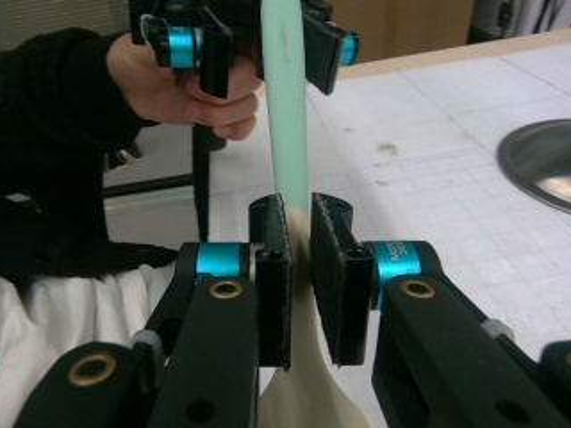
Tell me whether the spot at pixel (536, 189) is closer to the camera than the spot at pixel (466, 61). Yes or no?
yes
Which is the far one, the spot at pixel (525, 145) or the spot at pixel (488, 90)? Answer in a sentence.
When the spot at pixel (525, 145) and the spot at pixel (488, 90) are compared by camera distance, the farther is the spot at pixel (488, 90).
Let me know the depth of the spot at pixel (484, 88). Answer in a sentence.
Seen from the camera, the spot at pixel (484, 88) lies at a depth of 448 mm.
What's the distance to the spot at pixel (75, 304) from the camera position? Answer in a sentence.
The spot at pixel (75, 304) appears at a camera distance of 294 mm.
Check whether the distance from the camera to the spot at pixel (295, 43) exceeds 50 mm. Yes or no?
yes
how far is the spot at pixel (488, 90) from the spot at pixel (525, 145) in real life
Answer in a sentence.
The 3D distance between the spot at pixel (525, 145) and the spot at pixel (488, 90) comes to 127 mm.
